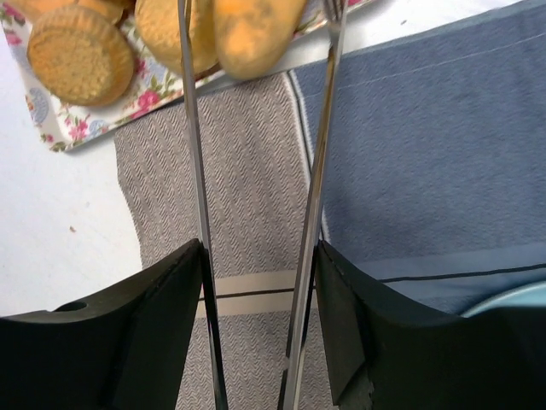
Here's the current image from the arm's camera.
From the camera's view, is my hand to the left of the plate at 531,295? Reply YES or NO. YES.
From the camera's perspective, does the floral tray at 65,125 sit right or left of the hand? left
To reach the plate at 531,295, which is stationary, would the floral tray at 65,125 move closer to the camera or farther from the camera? closer
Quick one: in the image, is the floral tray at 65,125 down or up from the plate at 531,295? up
